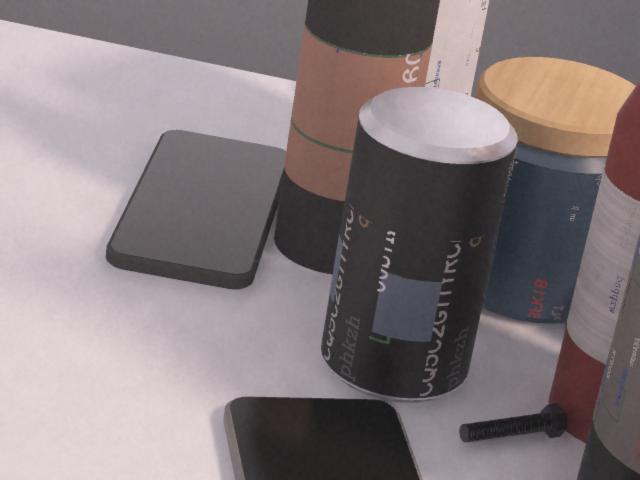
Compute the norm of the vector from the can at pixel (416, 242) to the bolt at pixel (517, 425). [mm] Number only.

91

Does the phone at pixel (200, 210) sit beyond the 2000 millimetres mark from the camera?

no

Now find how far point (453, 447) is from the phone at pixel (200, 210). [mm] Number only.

203

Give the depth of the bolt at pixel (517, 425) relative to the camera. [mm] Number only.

733

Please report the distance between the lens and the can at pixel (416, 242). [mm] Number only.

710

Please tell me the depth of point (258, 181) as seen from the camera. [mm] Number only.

899

